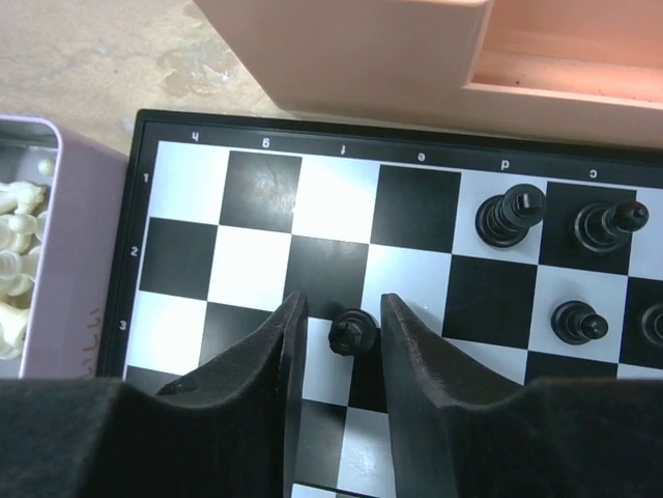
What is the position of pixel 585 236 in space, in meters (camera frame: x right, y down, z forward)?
(0.089, -0.005, 0.154)

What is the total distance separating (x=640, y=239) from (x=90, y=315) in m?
0.216

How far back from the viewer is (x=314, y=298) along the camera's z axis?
17.7 cm

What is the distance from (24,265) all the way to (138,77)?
100 mm

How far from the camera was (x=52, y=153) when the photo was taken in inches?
8.46

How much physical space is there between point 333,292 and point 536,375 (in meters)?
0.081

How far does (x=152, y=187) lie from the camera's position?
19.4 cm

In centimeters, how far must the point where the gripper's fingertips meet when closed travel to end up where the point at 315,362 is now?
3.8

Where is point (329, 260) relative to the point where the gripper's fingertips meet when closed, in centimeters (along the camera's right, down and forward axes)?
(-0.4, -1.3, 2.8)

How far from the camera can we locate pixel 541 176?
0.541 feet

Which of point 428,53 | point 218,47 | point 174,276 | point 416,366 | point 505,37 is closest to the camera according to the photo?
point 416,366

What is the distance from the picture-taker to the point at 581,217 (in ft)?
0.509

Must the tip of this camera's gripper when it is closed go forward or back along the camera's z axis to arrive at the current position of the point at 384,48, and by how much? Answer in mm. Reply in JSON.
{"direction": "back", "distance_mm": 18}

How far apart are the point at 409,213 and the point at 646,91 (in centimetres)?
10.0

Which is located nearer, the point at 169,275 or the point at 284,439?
the point at 284,439

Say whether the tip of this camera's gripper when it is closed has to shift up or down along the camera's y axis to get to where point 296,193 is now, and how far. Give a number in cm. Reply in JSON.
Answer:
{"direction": "up", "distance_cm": 4.0}

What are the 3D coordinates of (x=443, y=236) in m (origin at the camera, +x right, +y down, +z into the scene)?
(0.043, -0.005, 0.170)

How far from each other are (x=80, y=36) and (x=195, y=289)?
0.473 ft

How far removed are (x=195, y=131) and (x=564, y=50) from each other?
14.9 centimetres

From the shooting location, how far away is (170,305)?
0.188 metres

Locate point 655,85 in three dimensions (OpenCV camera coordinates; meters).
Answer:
(0.122, -0.061, 0.164)

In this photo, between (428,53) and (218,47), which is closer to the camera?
(428,53)

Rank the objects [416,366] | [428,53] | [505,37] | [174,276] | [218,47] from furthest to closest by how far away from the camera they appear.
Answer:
[218,47] > [174,276] > [505,37] > [428,53] > [416,366]

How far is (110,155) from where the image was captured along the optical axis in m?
0.191

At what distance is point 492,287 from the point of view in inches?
6.49

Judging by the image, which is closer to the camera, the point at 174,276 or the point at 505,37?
the point at 505,37

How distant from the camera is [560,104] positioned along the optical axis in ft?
0.477
